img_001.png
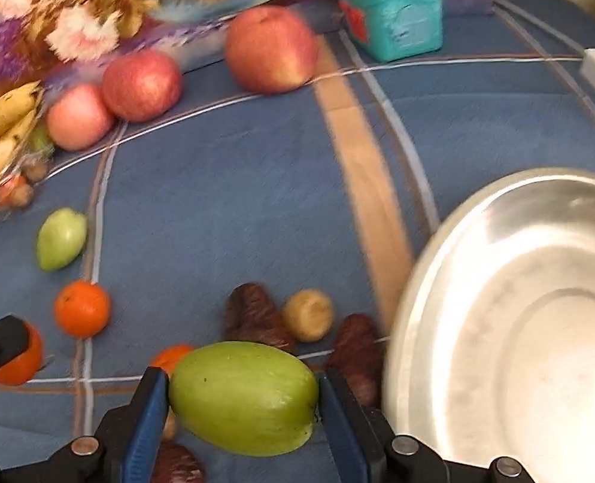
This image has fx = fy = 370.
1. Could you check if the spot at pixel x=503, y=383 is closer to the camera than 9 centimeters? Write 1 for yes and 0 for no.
0
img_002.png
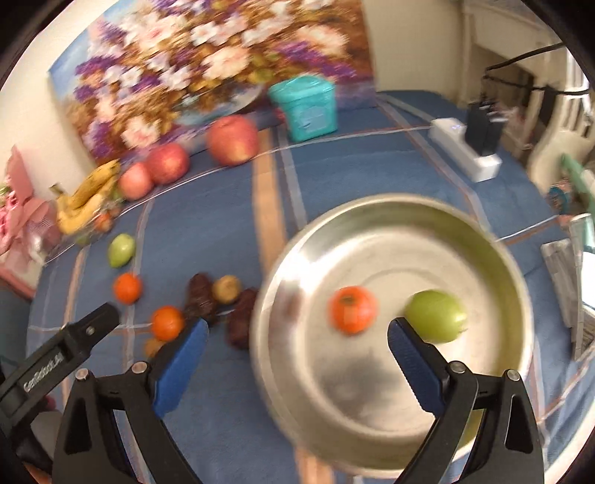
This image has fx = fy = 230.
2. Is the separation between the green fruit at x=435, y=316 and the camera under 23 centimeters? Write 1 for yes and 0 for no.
1
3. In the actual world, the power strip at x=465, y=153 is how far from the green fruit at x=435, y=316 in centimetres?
Around 23.5 centimeters
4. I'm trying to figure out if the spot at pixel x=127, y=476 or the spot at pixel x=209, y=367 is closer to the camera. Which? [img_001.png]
The spot at pixel x=127, y=476
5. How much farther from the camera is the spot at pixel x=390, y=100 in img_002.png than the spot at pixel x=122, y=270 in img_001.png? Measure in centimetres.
9.9 centimeters
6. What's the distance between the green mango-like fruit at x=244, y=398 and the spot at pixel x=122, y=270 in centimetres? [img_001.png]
Around 17.9 centimeters
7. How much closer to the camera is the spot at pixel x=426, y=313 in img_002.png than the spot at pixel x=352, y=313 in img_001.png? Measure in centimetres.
5.3 centimeters
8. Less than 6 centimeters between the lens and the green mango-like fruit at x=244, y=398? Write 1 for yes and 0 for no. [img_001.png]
0
